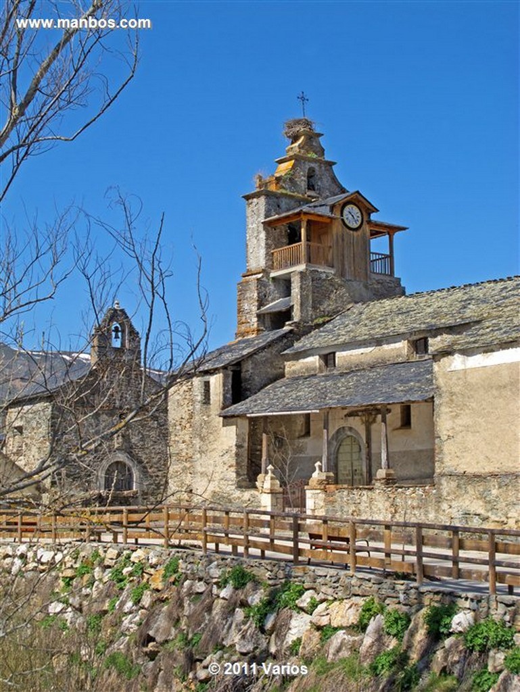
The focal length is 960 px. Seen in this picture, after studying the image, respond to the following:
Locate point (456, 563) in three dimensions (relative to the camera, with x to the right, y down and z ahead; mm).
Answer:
(2768, 3067, 13516)

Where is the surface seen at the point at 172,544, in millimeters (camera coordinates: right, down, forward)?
(-1840, 4186, 20266)

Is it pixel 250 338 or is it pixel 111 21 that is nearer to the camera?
pixel 111 21

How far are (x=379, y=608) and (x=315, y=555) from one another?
2.42m

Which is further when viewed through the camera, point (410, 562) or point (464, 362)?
point (464, 362)

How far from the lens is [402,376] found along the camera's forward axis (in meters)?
26.2

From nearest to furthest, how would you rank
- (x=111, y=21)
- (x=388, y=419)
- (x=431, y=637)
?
(x=111, y=21)
(x=431, y=637)
(x=388, y=419)

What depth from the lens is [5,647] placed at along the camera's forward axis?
1229 centimetres

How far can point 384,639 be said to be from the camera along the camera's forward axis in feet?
43.3

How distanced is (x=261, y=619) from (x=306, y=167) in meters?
25.1

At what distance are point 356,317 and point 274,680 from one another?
19152mm

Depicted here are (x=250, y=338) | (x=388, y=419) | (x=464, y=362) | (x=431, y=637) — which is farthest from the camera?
(x=250, y=338)

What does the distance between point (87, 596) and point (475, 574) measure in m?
9.60

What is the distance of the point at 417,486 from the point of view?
21.9m

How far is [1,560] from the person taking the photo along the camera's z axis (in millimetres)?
22609

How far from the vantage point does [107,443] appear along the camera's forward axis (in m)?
8.91

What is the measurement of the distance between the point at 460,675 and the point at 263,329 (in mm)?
23520

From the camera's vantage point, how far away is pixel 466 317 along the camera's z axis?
2591cm

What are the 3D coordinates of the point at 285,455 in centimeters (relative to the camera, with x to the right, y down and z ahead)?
(82, 353, 3083)

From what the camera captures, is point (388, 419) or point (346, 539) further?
point (388, 419)

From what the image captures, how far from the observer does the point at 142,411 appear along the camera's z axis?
27.1ft

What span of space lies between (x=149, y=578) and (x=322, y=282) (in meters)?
16.7

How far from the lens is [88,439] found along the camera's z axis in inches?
341
